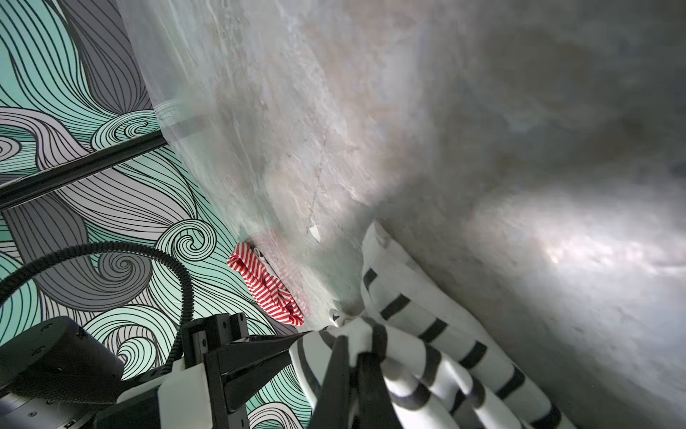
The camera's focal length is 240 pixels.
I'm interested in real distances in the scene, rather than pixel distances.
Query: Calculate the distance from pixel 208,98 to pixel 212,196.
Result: 38.5 cm
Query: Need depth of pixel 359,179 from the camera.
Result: 12.1 cm
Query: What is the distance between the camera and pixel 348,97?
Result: 9.7 cm
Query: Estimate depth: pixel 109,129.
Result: 52.0 cm
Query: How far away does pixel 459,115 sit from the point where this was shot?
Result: 7.1 cm
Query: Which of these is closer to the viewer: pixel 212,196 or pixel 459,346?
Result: pixel 459,346
